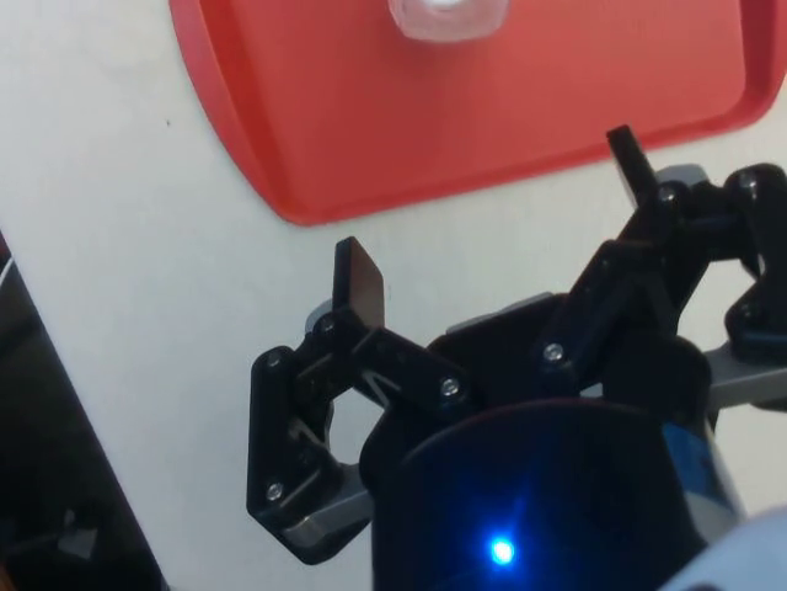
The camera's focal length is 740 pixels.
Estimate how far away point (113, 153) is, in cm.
56.1
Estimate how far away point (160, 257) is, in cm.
58.9
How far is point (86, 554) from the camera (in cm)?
174.4
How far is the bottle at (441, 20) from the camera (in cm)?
35.6
